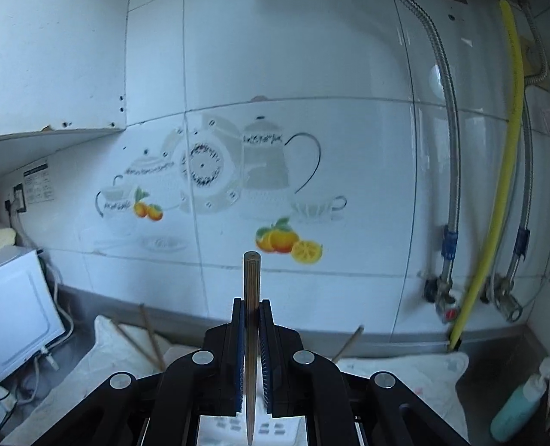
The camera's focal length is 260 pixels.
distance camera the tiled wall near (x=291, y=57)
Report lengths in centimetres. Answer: 31.5cm or so.
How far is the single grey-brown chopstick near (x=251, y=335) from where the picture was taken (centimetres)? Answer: About 11.5cm.
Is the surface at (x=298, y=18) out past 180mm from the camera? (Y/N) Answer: Y
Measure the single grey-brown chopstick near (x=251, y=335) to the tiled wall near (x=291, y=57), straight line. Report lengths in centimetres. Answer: About 34.8cm, straight-line.
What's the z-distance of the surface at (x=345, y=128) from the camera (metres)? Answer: About 0.329m.
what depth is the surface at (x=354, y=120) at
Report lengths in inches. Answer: Close to 12.7in.
